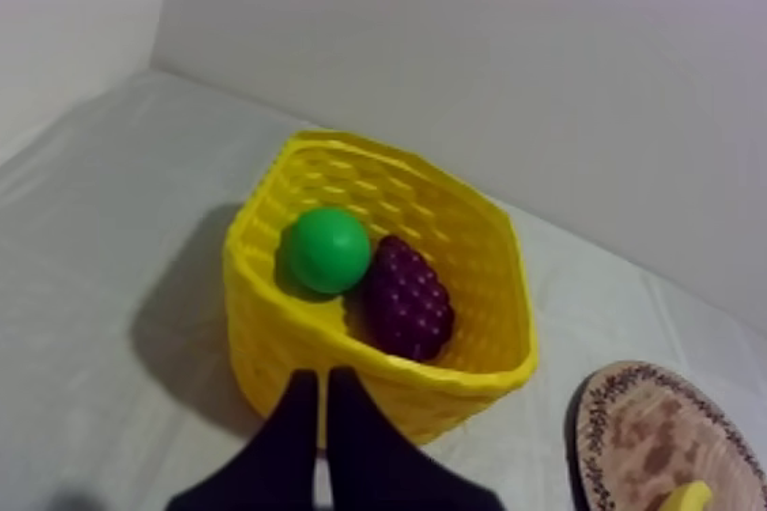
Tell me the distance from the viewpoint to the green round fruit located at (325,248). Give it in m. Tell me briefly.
In camera coordinates, the green round fruit located at (325,248) has a depth of 0.377 meters.

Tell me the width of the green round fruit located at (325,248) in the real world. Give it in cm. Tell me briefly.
The width across the green round fruit located at (325,248) works out to 6.8 centimeters.

